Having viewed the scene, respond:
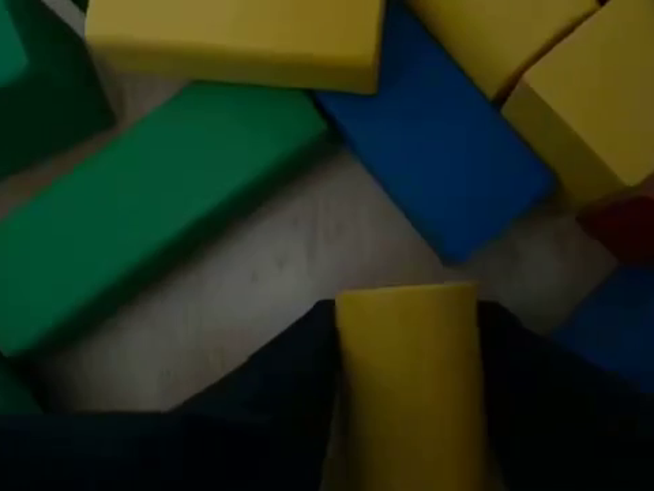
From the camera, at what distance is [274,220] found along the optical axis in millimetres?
106

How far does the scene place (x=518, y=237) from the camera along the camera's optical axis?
99 millimetres

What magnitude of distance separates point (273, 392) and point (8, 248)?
2.80 inches

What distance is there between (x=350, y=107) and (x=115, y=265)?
58mm

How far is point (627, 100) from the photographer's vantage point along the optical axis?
6.9 cm

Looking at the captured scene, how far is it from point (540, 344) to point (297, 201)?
60 millimetres

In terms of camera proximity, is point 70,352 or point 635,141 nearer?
point 635,141

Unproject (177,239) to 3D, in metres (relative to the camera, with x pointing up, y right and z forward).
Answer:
(0.001, -0.031, 0.094)

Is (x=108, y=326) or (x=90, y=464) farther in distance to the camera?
(x=108, y=326)

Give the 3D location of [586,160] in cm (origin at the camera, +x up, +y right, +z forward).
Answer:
(1.5, 4.5, 7.3)

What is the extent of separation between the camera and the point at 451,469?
0.267 ft

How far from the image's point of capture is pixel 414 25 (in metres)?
0.089

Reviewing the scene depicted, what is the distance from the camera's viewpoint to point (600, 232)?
92 millimetres

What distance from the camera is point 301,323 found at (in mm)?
92

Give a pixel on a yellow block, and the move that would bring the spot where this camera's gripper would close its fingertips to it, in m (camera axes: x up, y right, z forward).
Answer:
(408, 362), offset (-0.003, -0.003, -0.025)

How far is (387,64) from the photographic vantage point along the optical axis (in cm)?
8.8

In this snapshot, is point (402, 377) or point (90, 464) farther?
point (402, 377)
